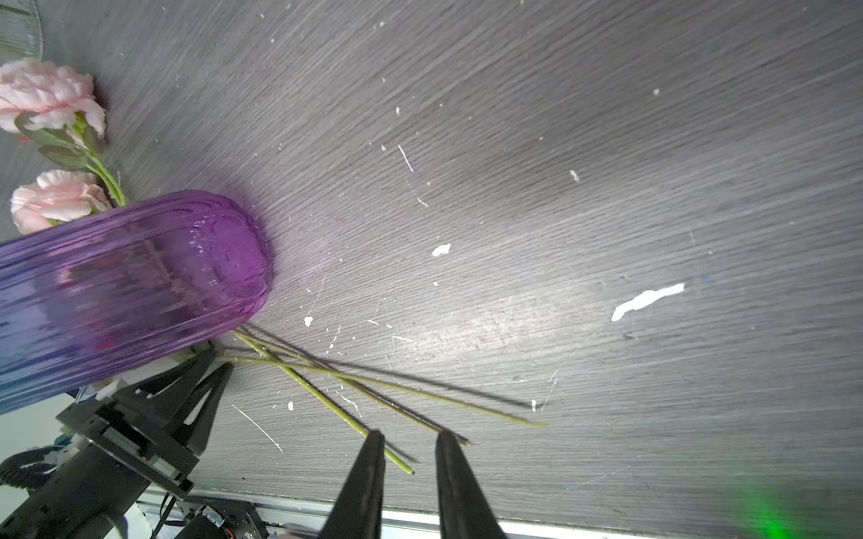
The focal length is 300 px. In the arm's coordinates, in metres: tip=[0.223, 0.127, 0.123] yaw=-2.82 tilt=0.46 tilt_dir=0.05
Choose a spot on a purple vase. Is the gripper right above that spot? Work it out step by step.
Purple vase: pixel (139, 279)
Spot straight below the gripper: (488, 298)
Gap right in the image ≈ -0.198 m
Gap up in the image ≈ 0.013 m
Image right, in the arm's axes = (cos(yaw), sin(yaw)) = (cos(-2.82), sin(-2.82)) = (-0.949, -0.316)
Image up, in the arm's axes = (-sin(yaw), cos(yaw)) = (0.316, -0.949)
Move = gap right × image right + gap up × image up = -0.198 × (-0.949, -0.316) + 0.013 × (0.316, -0.949) = (0.192, 0.050) m
New position = tip + move = (0.223, 0.127) + (0.192, 0.050) = (0.415, 0.177) m
Length of the move = √(0.192² + 0.050²) = 0.198 m
Lined up (within 0.02 m)? 0.198 ≥ 0.02, so no
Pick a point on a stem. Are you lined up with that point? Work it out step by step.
Stem: pixel (268, 358)
Spot straight below the gripper: (488, 298)
Gap right in the image ≈ -0.205 m
Gap up in the image ≈ -0.093 m
Image right, in the arm's axes = (cos(yaw), sin(yaw)) = (cos(-2.82), sin(-2.82)) = (-0.949, -0.316)
Image up, in the arm's axes = (-sin(yaw), cos(yaw)) = (0.316, -0.949)
Move = gap right × image right + gap up × image up = -0.205 × (-0.949, -0.316) + (-0.093) × (0.316, -0.949) = (0.165, 0.153) m
New position = tip + move = (0.223, 0.127) + (0.165, 0.153) = (0.388, 0.280) m
Length of the move = √(0.165² + 0.153²) = 0.225 m
Lined up (within 0.02 m)? 0.225 ≥ 0.02, so no
